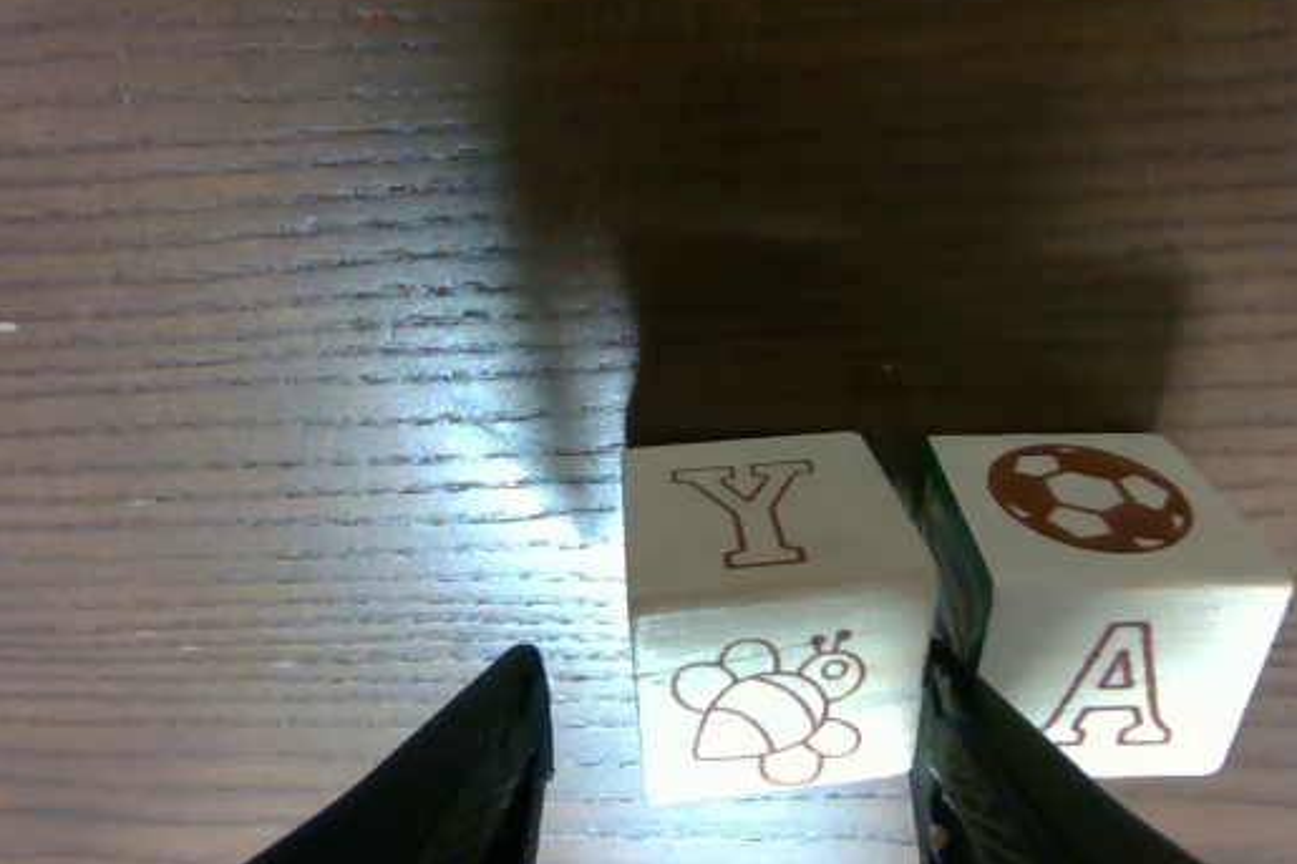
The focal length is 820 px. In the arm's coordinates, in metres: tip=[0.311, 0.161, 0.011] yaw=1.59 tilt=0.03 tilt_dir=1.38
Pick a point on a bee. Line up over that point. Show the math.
Bee: at (761, 706)
Where the gripper would land: (711, 712)
Offset right in the image: about 0.005 m
Offset up in the image: about 0.008 m
Image right, in the arm's axes = (cos(yaw), sin(yaw)) = (cos(1.59), sin(1.59)) = (-0.019, 1.000)
Image up, in the arm's axes = (-sin(yaw), cos(yaw)) = (-1.000, -0.019)
Move = offset right * image right + offset up * image up = 0.005 * (-0.019, 1.000) + 0.008 * (-1.000, -0.019) = (-0.008, 0.005) m
New position = tip + move = (0.311, 0.161) + (-0.008, 0.005) = (0.303, 0.166) m
Length of the move = sqrt((-0.008)^2 + 0.005^2) = 0.009 m
Already lined up (within 0.02 m)? 0.009 < 0.02, so yes
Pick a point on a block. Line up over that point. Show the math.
Block: at (779, 562)
Where the gripper would land: (711, 712)
Offset right in the image: about 0.006 m
Offset up in the image: about 0.023 m
Image right, in the arm's axes = (cos(yaw), sin(yaw)) = (cos(1.59), sin(1.59)) = (-0.019, 1.000)
Image up, in the arm's axes = (-sin(yaw), cos(yaw)) = (-1.000, -0.019)
Move = offset right * image right + offset up * image up = 0.006 * (-0.019, 1.000) + 0.023 * (-1.000, -0.019) = (-0.023, 0.006) m
New position = tip + move = (0.311, 0.161) + (-0.023, 0.006) = (0.288, 0.167) m
Length of the move = sqrt((-0.023)^2 + 0.006^2) = 0.024 m
Already lined up (within 0.02 m)? 0.024 >= 0.02, so no
